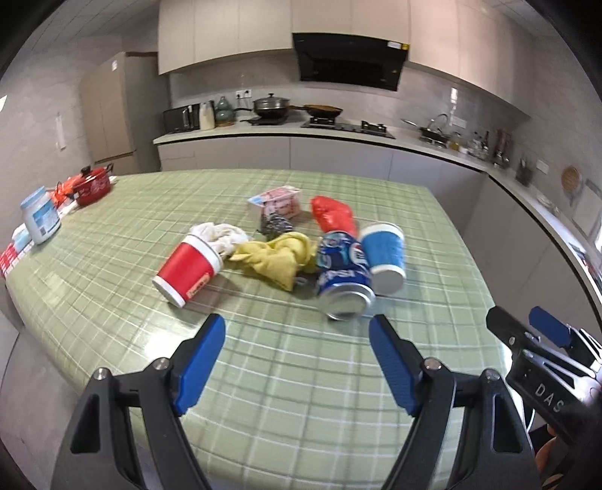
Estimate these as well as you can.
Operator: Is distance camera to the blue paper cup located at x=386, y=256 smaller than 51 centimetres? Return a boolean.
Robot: True
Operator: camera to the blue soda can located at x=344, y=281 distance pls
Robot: Approximately 23.2 centimetres.
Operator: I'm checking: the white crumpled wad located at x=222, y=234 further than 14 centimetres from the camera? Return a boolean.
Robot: True
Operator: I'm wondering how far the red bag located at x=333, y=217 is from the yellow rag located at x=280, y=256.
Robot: Approximately 12.9 centimetres.
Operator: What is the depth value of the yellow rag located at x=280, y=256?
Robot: Approximately 28.7 centimetres.
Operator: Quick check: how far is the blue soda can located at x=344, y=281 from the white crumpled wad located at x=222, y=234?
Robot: Approximately 20.5 centimetres.
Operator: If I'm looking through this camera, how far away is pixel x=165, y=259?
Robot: Approximately 34.0 centimetres.
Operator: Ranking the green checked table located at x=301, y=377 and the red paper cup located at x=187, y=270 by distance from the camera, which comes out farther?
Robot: The red paper cup.
